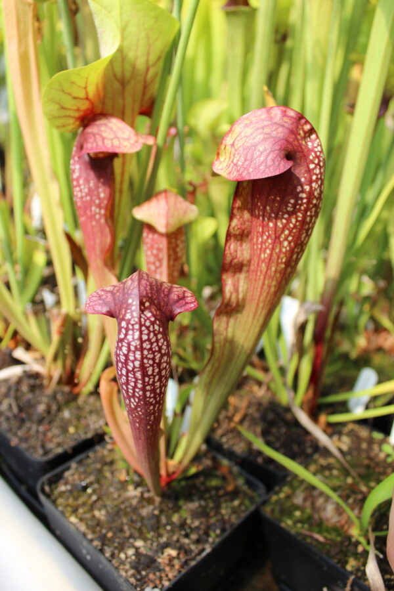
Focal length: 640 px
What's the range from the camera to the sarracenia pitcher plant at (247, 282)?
10.4 in.

